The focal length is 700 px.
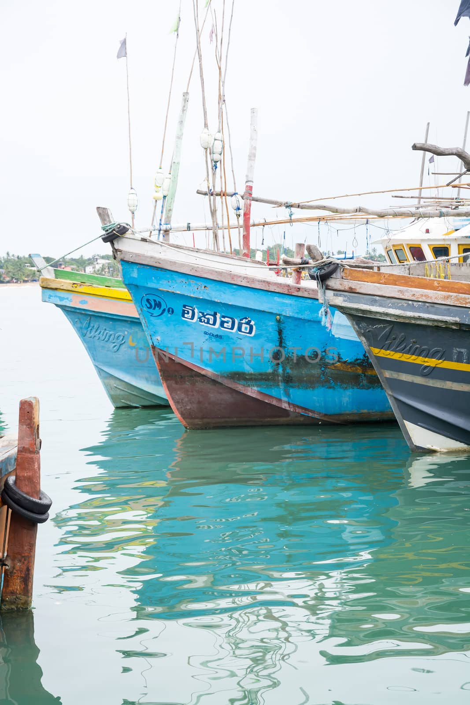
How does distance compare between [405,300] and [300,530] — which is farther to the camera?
[405,300]

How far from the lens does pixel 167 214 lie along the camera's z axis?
11.2 m

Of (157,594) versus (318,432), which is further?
(318,432)

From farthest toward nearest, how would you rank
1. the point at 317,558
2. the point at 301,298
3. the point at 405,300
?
the point at 301,298
the point at 405,300
the point at 317,558

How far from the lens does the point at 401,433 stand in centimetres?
848

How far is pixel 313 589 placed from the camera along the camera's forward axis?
4.02m

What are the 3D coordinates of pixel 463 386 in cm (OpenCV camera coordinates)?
(217, 32, 663)

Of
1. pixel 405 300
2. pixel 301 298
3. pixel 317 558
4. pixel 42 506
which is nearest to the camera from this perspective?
pixel 42 506

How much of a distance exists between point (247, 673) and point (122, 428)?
6781 mm

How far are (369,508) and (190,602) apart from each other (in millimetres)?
2115

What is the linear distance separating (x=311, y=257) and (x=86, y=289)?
5.17 metres

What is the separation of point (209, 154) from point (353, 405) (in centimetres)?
406

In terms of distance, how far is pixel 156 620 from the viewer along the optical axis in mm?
3701

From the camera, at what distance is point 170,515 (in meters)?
5.57

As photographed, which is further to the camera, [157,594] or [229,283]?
[229,283]

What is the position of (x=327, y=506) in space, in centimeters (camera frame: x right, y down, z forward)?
(75, 124, 566)

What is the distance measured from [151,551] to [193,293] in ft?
13.3

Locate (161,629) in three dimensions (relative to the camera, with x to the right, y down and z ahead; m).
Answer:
(-0.38, 1.42, 3.59)

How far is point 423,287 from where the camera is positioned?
643 centimetres

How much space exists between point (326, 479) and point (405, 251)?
4.62m

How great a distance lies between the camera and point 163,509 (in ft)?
18.9

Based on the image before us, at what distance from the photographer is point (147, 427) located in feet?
32.0

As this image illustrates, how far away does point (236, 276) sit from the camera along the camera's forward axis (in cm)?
807
